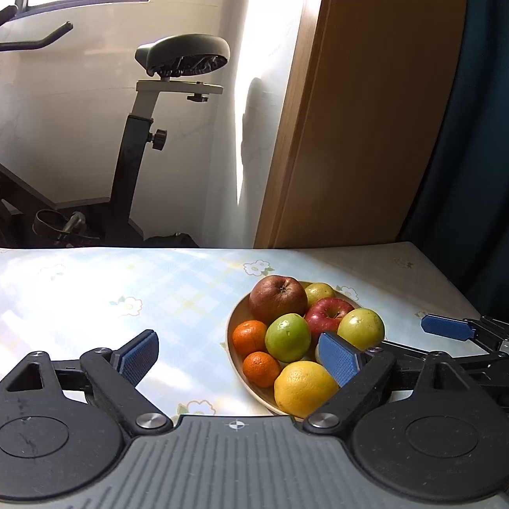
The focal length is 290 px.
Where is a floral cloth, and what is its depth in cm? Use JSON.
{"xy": [86, 298], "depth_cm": 33.7}
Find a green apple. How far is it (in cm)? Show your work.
Location: (288, 337)
Endpoints: (265, 346), (310, 331)
Size in the image = √((310 − 265)² + (346 − 331)²) = 47 px
Real size ≈ 4.3 cm
Depth = focal length × real size ÷ size in the image = 290 × 4.3 ÷ 47 = 26.5 cm
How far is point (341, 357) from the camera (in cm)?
11.4
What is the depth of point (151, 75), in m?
0.508
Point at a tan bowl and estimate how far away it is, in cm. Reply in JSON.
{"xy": [231, 352], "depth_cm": 27.9}
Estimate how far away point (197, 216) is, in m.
1.135
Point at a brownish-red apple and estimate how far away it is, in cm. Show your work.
Location: (277, 299)
Endpoints: (249, 306), (304, 289)
Size in the image = √((304 − 249)² + (306 − 289)²) = 58 px
Real size ≈ 6.2 cm
Depth = focal length × real size ÷ size in the image = 290 × 6.2 ÷ 58 = 31.0 cm
